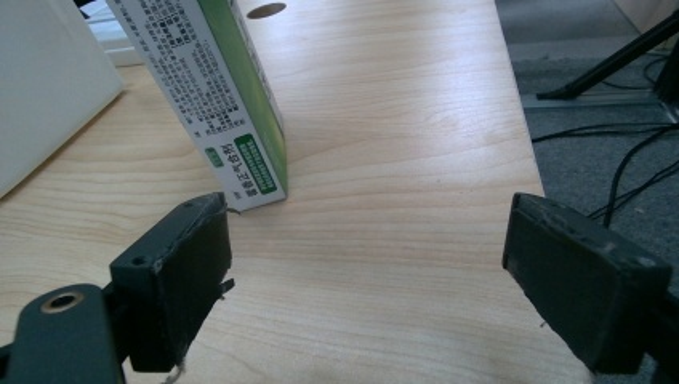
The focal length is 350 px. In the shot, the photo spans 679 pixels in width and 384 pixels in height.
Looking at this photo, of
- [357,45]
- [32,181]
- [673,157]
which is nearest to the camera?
[32,181]

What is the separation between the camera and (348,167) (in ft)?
0.62

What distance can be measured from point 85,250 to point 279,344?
0.419ft

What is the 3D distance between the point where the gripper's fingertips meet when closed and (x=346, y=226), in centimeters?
5.0

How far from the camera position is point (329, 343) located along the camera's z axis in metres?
0.12

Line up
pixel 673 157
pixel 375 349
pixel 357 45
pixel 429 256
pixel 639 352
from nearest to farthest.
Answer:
pixel 639 352
pixel 375 349
pixel 429 256
pixel 357 45
pixel 673 157

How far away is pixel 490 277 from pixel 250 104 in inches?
4.68

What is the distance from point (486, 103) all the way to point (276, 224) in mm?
142

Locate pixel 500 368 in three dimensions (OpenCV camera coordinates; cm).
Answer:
(5.1, 5.6, 10.9)

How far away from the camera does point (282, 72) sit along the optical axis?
28.9 centimetres

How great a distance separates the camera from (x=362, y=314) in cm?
13.0

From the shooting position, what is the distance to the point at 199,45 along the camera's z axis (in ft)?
0.41

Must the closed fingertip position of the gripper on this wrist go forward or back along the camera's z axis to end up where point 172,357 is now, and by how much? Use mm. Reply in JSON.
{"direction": "back", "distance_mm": 44}

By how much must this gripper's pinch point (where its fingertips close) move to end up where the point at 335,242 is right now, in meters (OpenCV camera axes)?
(-0.010, 0.016, 0.044)

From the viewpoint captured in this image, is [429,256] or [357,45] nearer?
[429,256]

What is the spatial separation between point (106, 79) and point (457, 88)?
288 millimetres

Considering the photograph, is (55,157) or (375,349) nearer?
(375,349)

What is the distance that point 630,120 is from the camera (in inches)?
41.39

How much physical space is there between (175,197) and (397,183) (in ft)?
0.42

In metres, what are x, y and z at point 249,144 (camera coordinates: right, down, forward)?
(-0.040, -0.021, 0.154)

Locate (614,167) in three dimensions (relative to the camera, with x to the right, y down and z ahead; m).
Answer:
(0.753, -0.067, 0.945)

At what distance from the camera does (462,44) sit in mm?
266

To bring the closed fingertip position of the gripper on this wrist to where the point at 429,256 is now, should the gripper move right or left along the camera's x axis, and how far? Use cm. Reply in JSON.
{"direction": "right", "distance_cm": 2.8}

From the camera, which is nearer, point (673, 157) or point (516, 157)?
point (516, 157)

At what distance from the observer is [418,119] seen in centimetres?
20.9

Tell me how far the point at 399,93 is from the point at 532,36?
163.2 cm

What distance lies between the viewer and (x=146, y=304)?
0.07m
